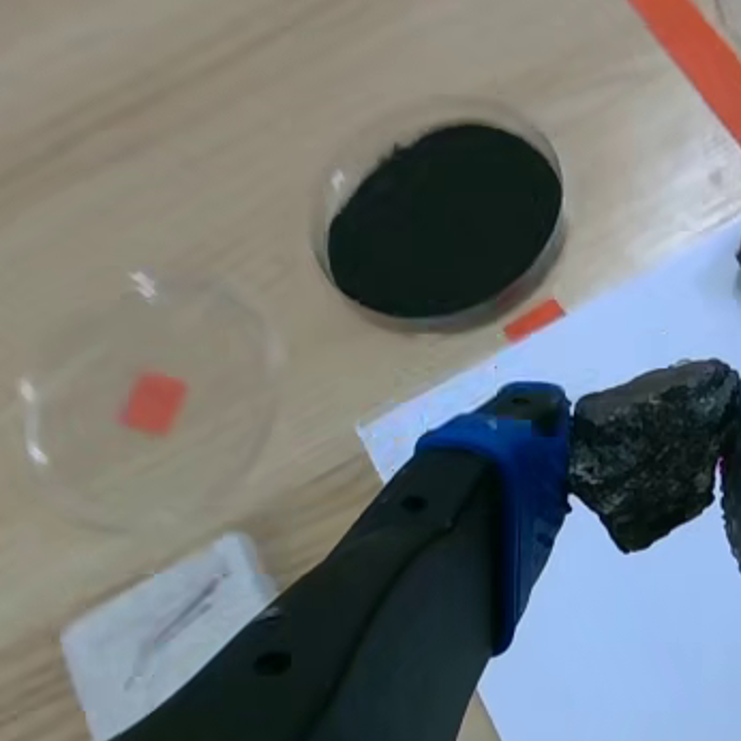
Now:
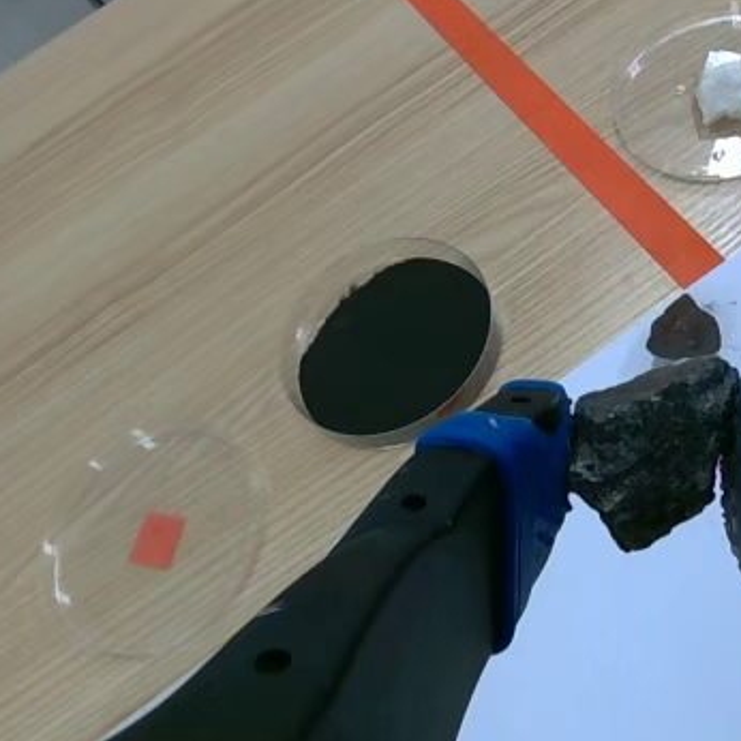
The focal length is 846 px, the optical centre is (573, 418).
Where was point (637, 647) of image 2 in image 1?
[696, 586]
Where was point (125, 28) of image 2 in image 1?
out of view
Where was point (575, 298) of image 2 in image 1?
[655, 190]
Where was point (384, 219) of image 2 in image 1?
[439, 69]
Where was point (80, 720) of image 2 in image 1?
[53, 593]
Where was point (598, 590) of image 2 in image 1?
hidden
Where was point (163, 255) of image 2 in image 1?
[174, 76]
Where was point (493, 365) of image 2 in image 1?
[557, 254]
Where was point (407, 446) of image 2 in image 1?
[451, 332]
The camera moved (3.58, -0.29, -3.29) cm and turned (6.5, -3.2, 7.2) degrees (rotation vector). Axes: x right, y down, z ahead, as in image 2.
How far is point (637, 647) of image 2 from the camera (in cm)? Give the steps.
In image 1: (696, 586)
Lens distortion: small
Without the rotation = (696, 586) rotated by (-6.5, 3.2, -7.2) degrees = (776, 670)
Disparity in x = 776 - 637 = 139 px
Pixels from centre = 776 - 573 = 203 px
Depth = (focal length * move right - pixels from centre * move ahead) / disparity = (846 * 3.58 - 203 * (-3.29)) / 139 = (3028.68 - (-667.87)) / 139 = 3696.55 / 139 = 26.6 cm
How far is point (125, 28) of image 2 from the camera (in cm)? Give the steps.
In image 1: out of view, so can't triangulate
Depth by eye ≈ 47.4 cm
